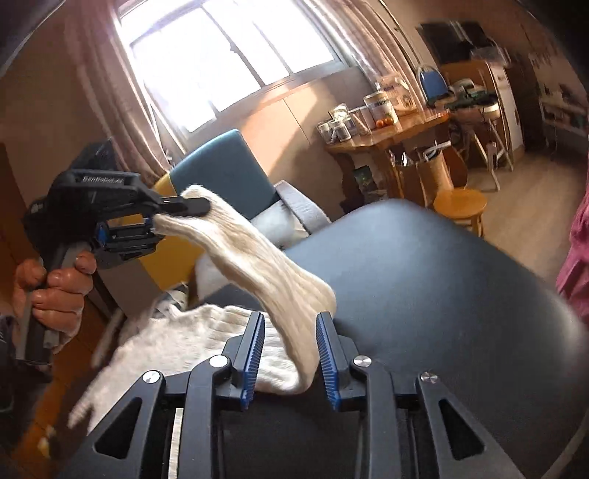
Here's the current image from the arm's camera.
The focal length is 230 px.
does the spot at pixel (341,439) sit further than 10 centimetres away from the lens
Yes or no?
Yes

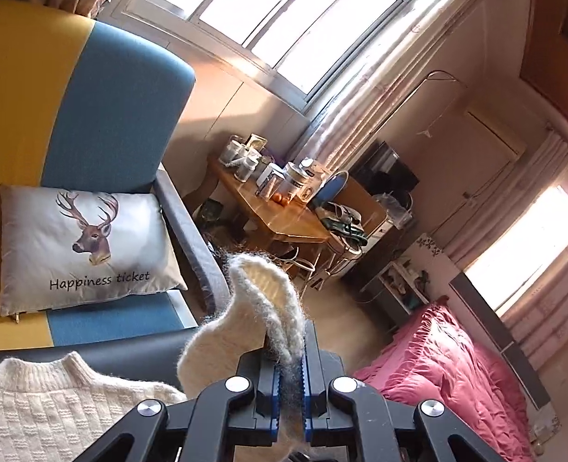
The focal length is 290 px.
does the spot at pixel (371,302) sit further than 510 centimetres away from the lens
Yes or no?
No

